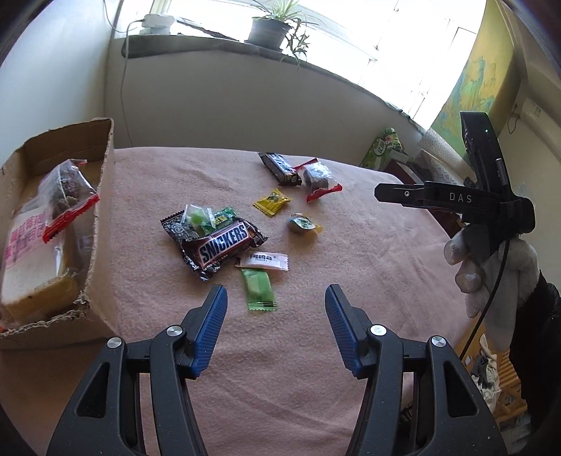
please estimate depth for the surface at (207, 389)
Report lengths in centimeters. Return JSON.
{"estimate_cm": 11.3}
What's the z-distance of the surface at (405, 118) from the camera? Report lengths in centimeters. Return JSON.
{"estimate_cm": 87.7}
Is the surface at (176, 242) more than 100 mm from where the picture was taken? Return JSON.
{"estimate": true}
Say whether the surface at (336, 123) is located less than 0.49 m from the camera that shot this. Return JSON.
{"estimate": false}
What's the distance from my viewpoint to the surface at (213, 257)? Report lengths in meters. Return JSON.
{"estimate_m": 0.177}
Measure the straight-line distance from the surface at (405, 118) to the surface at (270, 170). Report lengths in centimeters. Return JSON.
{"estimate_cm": 102.9}
